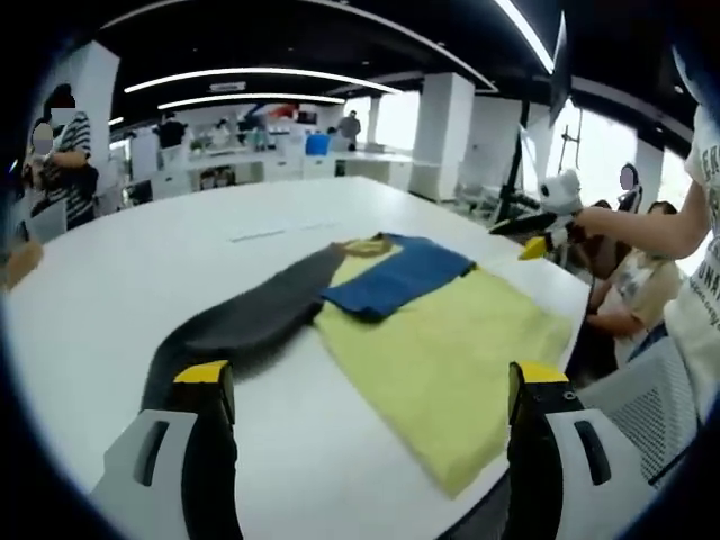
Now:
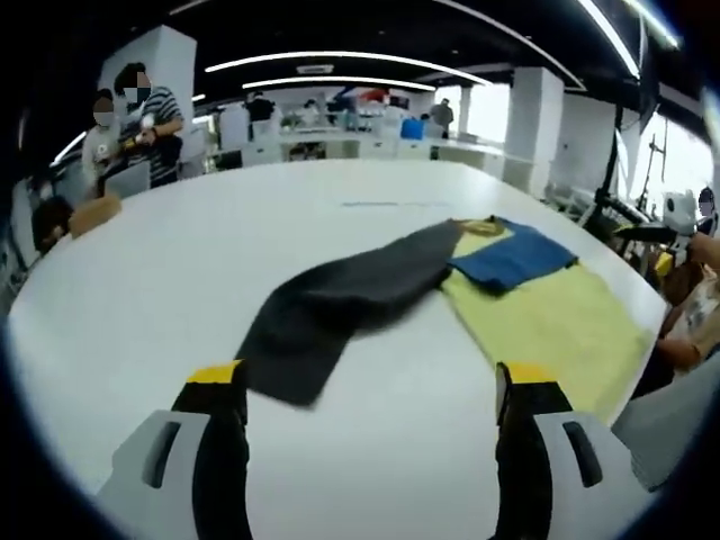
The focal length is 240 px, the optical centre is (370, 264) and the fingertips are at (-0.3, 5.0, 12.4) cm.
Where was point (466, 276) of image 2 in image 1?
[339, 307]
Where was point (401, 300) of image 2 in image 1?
[263, 345]
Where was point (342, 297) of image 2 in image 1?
[211, 348]
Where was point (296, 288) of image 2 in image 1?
[180, 338]
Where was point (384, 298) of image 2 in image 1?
[246, 345]
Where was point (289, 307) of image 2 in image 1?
[175, 357]
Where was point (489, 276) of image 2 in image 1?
[364, 304]
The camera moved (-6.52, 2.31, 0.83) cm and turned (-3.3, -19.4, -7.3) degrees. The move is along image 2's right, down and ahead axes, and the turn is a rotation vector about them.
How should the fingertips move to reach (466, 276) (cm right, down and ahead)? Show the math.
Same point in image 1: (339, 307)
Lens distortion: too large to triangulate
Depth: about 29.1 cm
Right of the camera: about 12.3 cm
Down from the camera: about 1.4 cm
From the fingertips = (right, down, depth) - fingertips = (12.3, 1.4, 29.1) - (-0.3, 5.0, 12.4) = (12.6, -3.6, 16.7) cm
Between the fingers? no
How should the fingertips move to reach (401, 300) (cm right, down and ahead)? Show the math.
Same point in image 1: (263, 345)
Lens distortion: too large to triangulate
Depth: about 25.3 cm
Right of the camera = (x - centre x) * depth / focal length = (401 - 370) * 25.3 / 240 = 3.3 cm
Down from the camera = (y - centre y) * depth / focal length = (300 - 264) * 25.3 / 240 = 3.8 cm
From the fingertips = (right, down, depth) - fingertips = (3.3, 3.8, 25.3) - (-0.3, 5.0, 12.4) = (3.6, -1.2, 12.9) cm
Between the fingers? no
